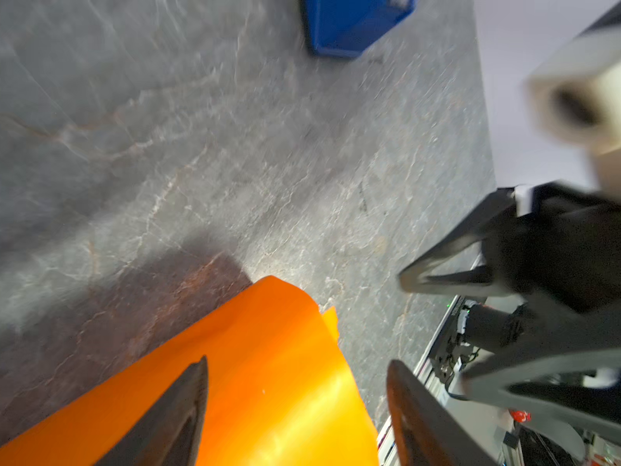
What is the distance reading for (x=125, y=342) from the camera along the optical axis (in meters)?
0.150

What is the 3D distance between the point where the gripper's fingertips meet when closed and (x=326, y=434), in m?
0.061

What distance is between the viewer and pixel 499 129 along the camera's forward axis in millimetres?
499

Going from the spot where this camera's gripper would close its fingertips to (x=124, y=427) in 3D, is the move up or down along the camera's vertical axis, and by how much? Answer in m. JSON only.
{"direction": "down", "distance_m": 0.031}

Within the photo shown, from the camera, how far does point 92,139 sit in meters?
0.133

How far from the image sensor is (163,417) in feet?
0.225

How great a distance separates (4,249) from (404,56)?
1.226 feet

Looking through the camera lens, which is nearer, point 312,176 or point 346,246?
point 312,176

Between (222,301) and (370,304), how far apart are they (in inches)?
6.87

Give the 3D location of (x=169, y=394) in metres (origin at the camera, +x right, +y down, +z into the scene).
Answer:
(-0.042, 0.045, 0.076)

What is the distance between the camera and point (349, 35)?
0.204m

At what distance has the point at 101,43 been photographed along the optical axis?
0.432 ft

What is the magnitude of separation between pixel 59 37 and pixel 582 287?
0.953ft

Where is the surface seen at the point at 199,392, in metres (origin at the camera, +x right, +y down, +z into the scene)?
(-0.039, 0.052, 0.090)

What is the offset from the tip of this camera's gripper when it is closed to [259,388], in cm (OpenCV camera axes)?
(-1.6, 1.8, 2.8)

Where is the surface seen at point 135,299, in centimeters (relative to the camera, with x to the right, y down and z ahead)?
(-10.6, 3.8, 15.2)

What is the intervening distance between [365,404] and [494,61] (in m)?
0.518

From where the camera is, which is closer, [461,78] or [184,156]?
[184,156]

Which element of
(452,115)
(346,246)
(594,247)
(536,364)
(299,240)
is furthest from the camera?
(452,115)

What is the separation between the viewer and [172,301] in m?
0.166

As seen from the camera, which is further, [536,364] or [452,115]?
[452,115]

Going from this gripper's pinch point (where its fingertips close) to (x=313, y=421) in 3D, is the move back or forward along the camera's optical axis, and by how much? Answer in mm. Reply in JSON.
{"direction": "forward", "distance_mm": 35}

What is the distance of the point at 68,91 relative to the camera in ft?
0.409

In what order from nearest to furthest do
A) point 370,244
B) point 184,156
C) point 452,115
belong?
1. point 184,156
2. point 370,244
3. point 452,115

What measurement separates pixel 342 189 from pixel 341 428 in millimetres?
180

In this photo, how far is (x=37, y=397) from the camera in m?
0.127
